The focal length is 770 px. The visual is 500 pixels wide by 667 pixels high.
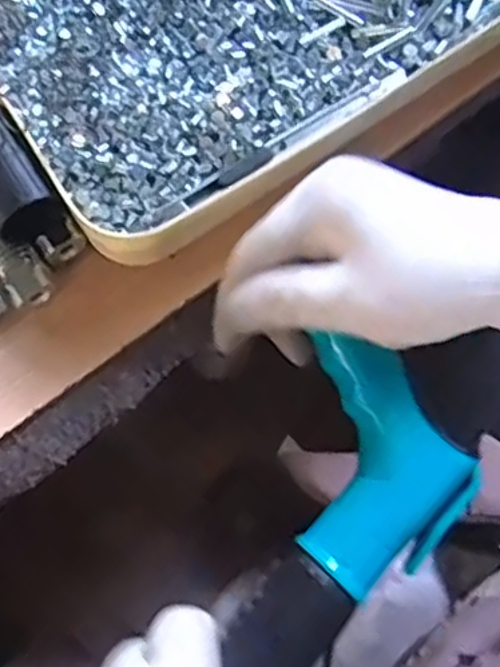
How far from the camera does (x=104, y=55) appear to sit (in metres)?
0.380

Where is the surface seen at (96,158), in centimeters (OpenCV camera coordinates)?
(-7.0, -8.0, 34.0)

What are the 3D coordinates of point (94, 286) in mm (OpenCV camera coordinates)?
(-74, -23, 362)

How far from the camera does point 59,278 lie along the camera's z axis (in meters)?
0.361

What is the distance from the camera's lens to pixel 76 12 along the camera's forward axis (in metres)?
0.402

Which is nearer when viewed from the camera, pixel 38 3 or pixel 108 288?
pixel 108 288

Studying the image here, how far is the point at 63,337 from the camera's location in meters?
0.353

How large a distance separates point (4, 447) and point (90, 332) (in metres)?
0.062

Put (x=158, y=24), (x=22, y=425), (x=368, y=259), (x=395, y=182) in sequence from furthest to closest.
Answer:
(x=158, y=24) → (x=22, y=425) → (x=395, y=182) → (x=368, y=259)

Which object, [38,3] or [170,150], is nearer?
[170,150]

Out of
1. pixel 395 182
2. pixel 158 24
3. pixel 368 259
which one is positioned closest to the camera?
pixel 368 259

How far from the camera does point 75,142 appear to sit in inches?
13.50

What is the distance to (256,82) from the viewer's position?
360 mm

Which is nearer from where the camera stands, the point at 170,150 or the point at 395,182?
the point at 395,182

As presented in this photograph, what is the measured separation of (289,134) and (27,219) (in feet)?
0.405

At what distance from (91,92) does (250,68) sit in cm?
7.9

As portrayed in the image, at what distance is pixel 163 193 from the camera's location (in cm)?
33.7

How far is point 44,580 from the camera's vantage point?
80.4 cm

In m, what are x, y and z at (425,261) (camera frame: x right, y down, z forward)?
(0.064, -0.027, 0.285)

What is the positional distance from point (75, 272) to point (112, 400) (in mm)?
63

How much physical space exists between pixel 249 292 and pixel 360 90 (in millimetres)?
121

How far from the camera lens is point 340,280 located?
288 mm

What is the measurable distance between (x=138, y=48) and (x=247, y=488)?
0.550 metres
